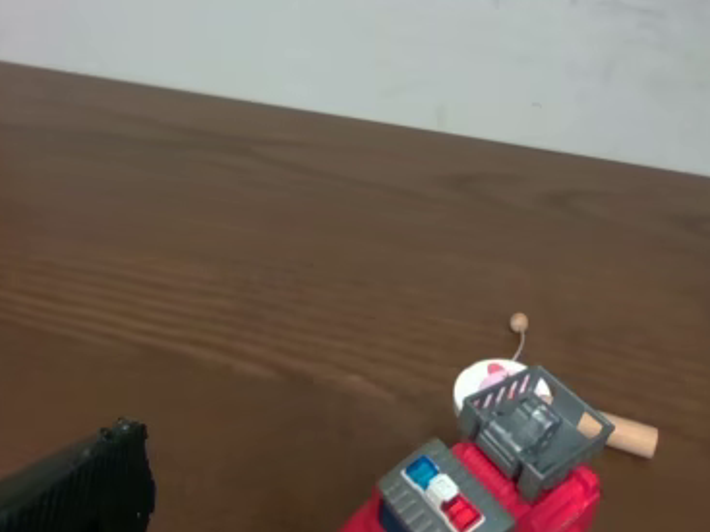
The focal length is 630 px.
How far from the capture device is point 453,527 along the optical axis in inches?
7.58

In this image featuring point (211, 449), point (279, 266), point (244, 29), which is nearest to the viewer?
point (211, 449)

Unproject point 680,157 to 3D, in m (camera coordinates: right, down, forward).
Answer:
(0.312, -0.104, 0.564)

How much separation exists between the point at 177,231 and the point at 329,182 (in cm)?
12.9

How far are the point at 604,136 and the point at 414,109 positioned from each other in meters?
0.185

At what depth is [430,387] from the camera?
0.335 m

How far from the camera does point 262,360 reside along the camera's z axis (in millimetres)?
347

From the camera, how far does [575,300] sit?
400mm

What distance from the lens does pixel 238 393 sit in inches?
12.95

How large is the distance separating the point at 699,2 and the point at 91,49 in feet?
1.889

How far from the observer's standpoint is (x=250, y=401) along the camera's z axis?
1.064 ft

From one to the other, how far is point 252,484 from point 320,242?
0.193 meters

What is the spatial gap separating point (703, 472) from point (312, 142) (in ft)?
1.354

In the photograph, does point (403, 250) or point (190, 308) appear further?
point (403, 250)

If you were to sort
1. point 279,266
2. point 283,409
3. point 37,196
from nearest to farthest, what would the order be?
point 283,409
point 279,266
point 37,196

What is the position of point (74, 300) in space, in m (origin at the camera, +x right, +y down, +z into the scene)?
(-0.157, 0.019, 0.383)

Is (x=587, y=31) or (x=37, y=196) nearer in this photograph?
(x=37, y=196)

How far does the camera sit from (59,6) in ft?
2.096

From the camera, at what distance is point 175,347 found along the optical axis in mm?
354

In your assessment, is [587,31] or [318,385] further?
[587,31]

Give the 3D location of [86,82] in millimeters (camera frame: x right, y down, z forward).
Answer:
(-265, -185, 659)

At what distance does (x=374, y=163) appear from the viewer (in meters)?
0.547

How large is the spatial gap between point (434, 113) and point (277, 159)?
0.537 ft
